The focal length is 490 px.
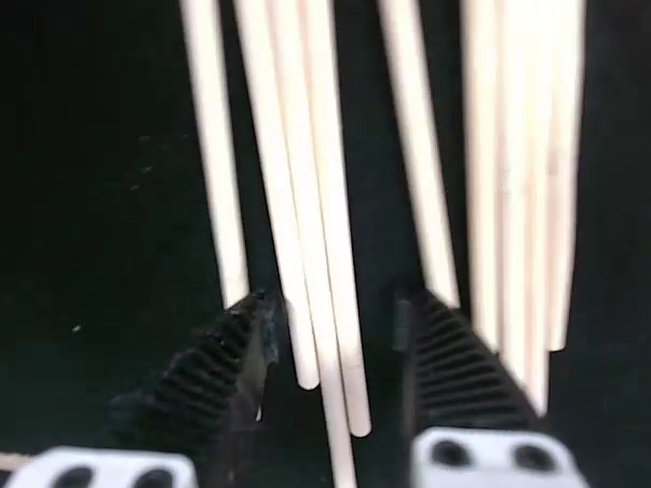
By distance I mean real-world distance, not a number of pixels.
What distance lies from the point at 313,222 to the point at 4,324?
0.262 feet

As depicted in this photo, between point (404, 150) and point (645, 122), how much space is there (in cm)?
5.2

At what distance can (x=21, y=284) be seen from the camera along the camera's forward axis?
11.6cm

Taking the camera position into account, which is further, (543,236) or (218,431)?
(543,236)

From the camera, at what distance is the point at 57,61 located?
9.6 centimetres

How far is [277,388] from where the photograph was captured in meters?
0.132

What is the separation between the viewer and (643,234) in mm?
117

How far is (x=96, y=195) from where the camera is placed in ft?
0.352

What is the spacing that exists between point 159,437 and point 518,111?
3.69 inches

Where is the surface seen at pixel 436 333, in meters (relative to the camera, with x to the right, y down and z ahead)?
(0.024, 0.019, 0.105)

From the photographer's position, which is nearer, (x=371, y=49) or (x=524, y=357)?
(x=371, y=49)

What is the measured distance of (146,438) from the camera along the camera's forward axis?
84mm

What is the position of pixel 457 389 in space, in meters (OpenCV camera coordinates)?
(0.024, 0.027, 0.092)

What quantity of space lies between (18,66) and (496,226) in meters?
0.107

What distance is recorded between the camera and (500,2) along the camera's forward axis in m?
0.095

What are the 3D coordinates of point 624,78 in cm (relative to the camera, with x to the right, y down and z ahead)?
(6.2, -3.4, 10.2)

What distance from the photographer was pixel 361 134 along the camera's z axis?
105 mm

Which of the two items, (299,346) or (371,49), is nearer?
(371,49)

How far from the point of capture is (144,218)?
0.360 feet

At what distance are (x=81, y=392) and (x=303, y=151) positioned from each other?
0.086m

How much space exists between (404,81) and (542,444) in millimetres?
70
